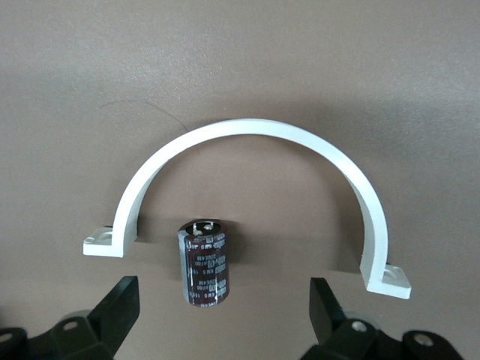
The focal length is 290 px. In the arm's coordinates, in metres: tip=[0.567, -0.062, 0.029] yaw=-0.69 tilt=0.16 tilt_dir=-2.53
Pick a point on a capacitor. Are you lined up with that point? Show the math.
Capacitor: pixel (202, 238)
Going straight down, the gripper lands at: (226, 280)
Error right in the image ~ -0.012 m
Error up in the image ~ 0.029 m
Image right, in the arm's axes = (cos(yaw), sin(yaw)) = (cos(-0.69), sin(-0.69)) = (0.771, -0.637)
Image up, in the arm's axes = (-sin(yaw), cos(yaw)) = (0.637, 0.771)
Move = error right * image right + error up * image up = -0.012 * (0.771, -0.637) + 0.029 * (0.637, 0.771) = (0.009, 0.030) m
New position = tip + move = (0.567, -0.062) + (0.009, 0.030) = (0.576, -0.032) m
Distance to move = sqrt(0.009**2 + 0.030**2) = 0.031 m
Lined up (within 0.02 m)? 0.031 >= 0.02, so no
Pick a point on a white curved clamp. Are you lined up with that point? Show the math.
White curved clamp: pixel (384, 279)
Going straight down, the gripper lands at: (226, 280)
Error right in the image ~ 0.095 m
Error up in the image ~ 0.001 m
Image right, in the arm's axes = (cos(yaw), sin(yaw)) = (cos(-0.69), sin(-0.69)) = (0.771, -0.637)
Image up, in the arm's axes = (-sin(yaw), cos(yaw)) = (0.637, 0.771)
Move = error right * image right + error up * image up = 0.095 * (0.771, -0.637) + 0.001 * (0.637, 0.771) = (0.074, -0.060) m
New position = tip + move = (0.567, -0.062) + (0.074, -0.060) = (0.641, -0.122) m
Distance to move = sqrt(0.074**2 + (-0.060)**2) = 0.095 m
Lined up (within 0.02 m)? 0.095 >= 0.02, so no
